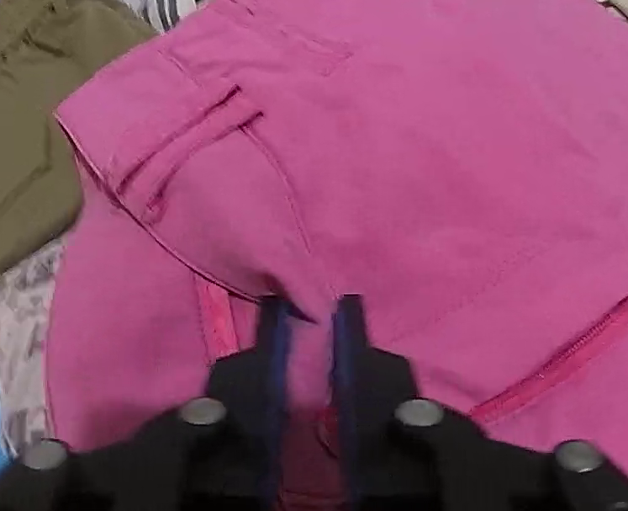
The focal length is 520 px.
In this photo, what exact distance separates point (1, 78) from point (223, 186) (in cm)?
19.8

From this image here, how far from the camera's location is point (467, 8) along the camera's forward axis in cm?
19.4

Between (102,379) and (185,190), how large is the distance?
5.4 centimetres

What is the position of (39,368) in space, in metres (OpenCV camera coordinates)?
(-0.077, 0.034, 0.129)

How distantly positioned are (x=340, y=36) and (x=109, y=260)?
0.356 feet

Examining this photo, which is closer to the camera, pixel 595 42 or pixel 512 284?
pixel 512 284

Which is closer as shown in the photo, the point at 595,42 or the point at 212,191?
the point at 212,191

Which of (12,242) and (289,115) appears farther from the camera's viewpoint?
(12,242)

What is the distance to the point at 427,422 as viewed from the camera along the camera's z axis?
7.7 cm

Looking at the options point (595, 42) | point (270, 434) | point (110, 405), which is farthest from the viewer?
point (595, 42)

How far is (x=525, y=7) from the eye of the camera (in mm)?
215

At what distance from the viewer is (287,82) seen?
155mm

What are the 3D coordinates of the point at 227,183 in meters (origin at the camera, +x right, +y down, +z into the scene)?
(-0.023, -0.019, 0.134)

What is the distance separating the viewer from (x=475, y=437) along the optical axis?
74 mm

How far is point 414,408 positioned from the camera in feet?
0.263

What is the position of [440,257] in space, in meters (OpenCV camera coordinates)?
(0.032, 0.001, 0.130)

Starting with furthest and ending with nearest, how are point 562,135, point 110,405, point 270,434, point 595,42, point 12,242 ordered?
point 595,42 → point 12,242 → point 562,135 → point 110,405 → point 270,434

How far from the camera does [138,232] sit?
0.135 m

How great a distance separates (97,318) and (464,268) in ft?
0.306

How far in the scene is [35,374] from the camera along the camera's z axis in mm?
128

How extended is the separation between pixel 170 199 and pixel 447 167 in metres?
0.078

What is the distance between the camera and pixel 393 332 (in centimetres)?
12.1

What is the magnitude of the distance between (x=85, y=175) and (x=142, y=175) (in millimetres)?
33
